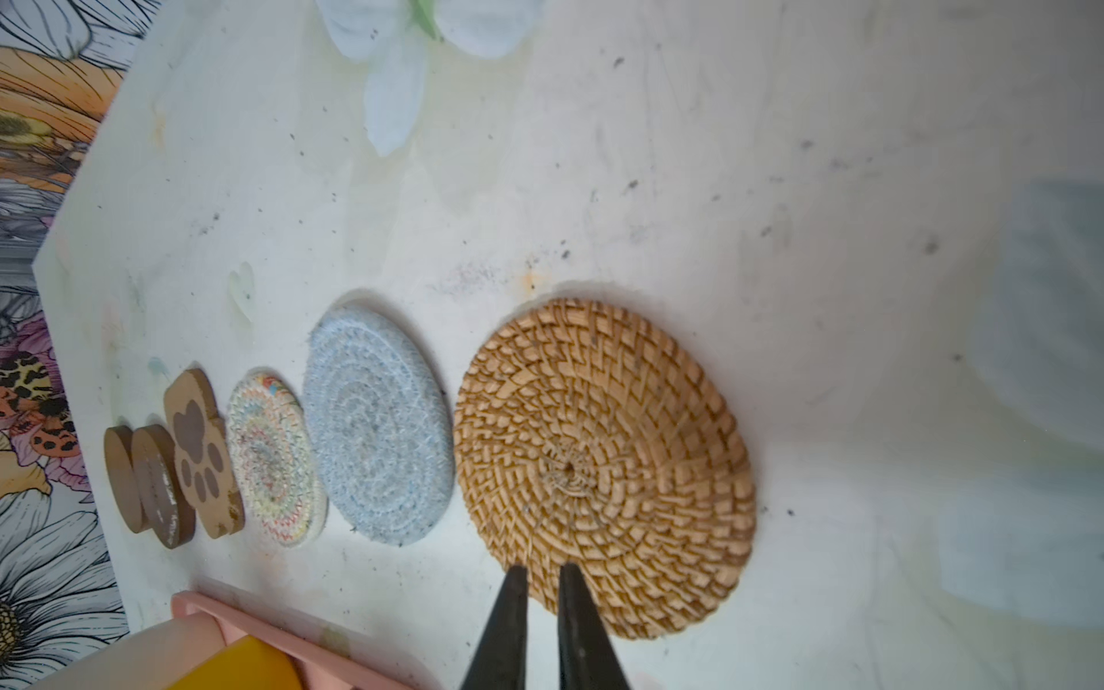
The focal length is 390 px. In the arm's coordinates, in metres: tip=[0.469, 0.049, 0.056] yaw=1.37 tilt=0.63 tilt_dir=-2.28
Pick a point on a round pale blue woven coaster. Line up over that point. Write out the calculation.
Round pale blue woven coaster: at (374, 403)
Spot straight below the gripper: (600, 510)
Offset right in the picture ≈ -0.110 m
Offset up in the picture ≈ 0.018 m
Picture right, in the arm's axes = (cos(yaw), sin(yaw)) = (cos(1.37), sin(1.37)) = (0.199, 0.980)
Picture up, in the arm's axes = (-sin(yaw), cos(yaw)) = (-0.980, 0.199)
Move = offset right * picture right + offset up * picture up = -0.110 * (0.199, 0.980) + 0.018 * (-0.980, 0.199) = (-0.040, -0.104) m
Target = tip + move = (0.469, 0.049) + (-0.040, -0.104) = (0.429, -0.055) m
Length of the move = sqrt((-0.040)^2 + (-0.104)^2) = 0.111 m
Lined up to begin with (within 0.02 m)? 0.111 >= 0.02, so no
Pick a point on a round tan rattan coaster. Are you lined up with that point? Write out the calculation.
Round tan rattan coaster: at (604, 470)
Spot straight below the gripper: (600, 510)
Offset right in the picture ≈ 0.001 m
Offset up in the picture ≈ 0.012 m
Picture right, in the arm's axes = (cos(yaw), sin(yaw)) = (cos(1.37), sin(1.37)) = (0.199, 0.980)
Picture up, in the arm's axes = (-sin(yaw), cos(yaw)) = (-0.980, 0.199)
Move = offset right * picture right + offset up * picture up = 0.001 * (0.199, 0.980) + 0.012 * (-0.980, 0.199) = (-0.012, 0.003) m
Target = tip + move = (0.469, 0.049) + (-0.012, 0.003) = (0.457, 0.052) m
Length of the move = sqrt((-0.012)^2 + 0.003^2) = 0.012 m
Lined up (within 0.02 m)? 0.012 < 0.02, so yes
